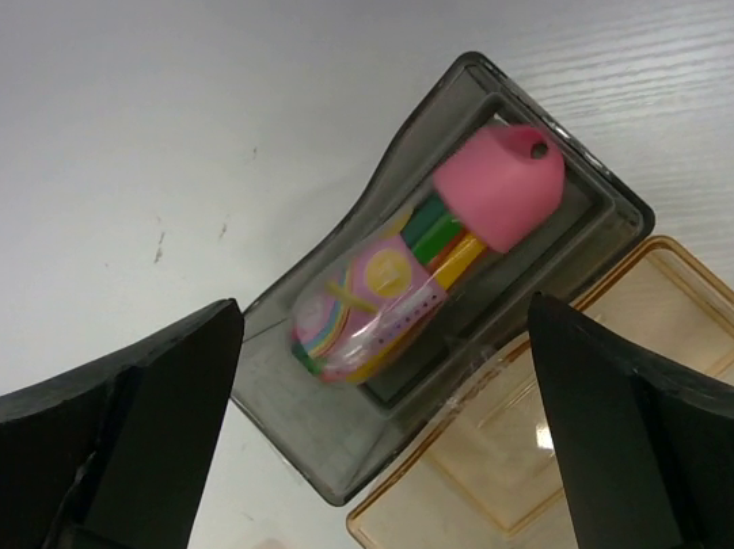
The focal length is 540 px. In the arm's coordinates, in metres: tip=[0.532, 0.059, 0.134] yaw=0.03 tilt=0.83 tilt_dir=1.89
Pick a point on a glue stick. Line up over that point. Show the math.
Glue stick: at (428, 256)
Going straight down, the gripper lands at: (430, 280)
Error right in the picture ≈ 0.000 m
Error up in the picture ≈ 0.008 m
Picture right, in the arm's axes = (cos(yaw), sin(yaw)) = (cos(0.03), sin(0.03)) = (1.000, 0.030)
Picture up, in the arm's axes = (-sin(yaw), cos(yaw)) = (-0.030, 1.000)
Move = error right × picture right + error up × picture up = 0.000 × (1.000, 0.030) + 0.008 × (-0.030, 1.000) = (0.000, 0.008) m
Target = tip + move = (0.532, 0.059) + (0.000, 0.008) = (0.532, 0.067) m
Distance to move = √(0.000² + 0.008²) = 0.008 m
Lined up to begin with (within 0.02 m)? 0.008 < 0.02, so yes
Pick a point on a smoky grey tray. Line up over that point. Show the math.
Smoky grey tray: at (312, 446)
Going straight down, the gripper lands at: (430, 280)
Error right in the picture ≈ -0.045 m
Error up in the picture ≈ -0.066 m
Picture right, in the arm's axes = (cos(yaw), sin(yaw)) = (cos(0.03), sin(0.03)) = (1.000, 0.030)
Picture up, in the arm's axes = (-sin(yaw), cos(yaw)) = (-0.030, 1.000)
Move = error right × picture right + error up × picture up = -0.045 × (1.000, 0.030) + (-0.066) × (-0.030, 1.000) = (-0.043, -0.067) m
Target = tip + move = (0.532, 0.059) + (-0.043, -0.067) = (0.489, -0.008) m
Distance to move = √((-0.043)² + (-0.067)²) = 0.080 m
Lined up to begin with (within 0.02 m)? 0.080 ≥ 0.02, so no
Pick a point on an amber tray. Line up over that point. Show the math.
Amber tray: at (699, 334)
Going straight down, the gripper lands at: (430, 280)
Error right in the picture ≈ 0.099 m
Error up in the picture ≈ -0.026 m
Picture right, in the arm's axes = (cos(yaw), sin(yaw)) = (cos(0.03), sin(0.03)) = (1.000, 0.030)
Picture up, in the arm's axes = (-sin(yaw), cos(yaw)) = (-0.030, 1.000)
Move = error right × picture right + error up × picture up = 0.099 × (1.000, 0.030) + (-0.026) × (-0.030, 1.000) = (0.100, -0.023) m
Target = tip + move = (0.532, 0.059) + (0.100, -0.023) = (0.632, 0.036) m
Distance to move = √(0.100² + (-0.023)²) = 0.103 m
Lined up to begin with (within 0.02 m)? 0.103 ≥ 0.02, so no
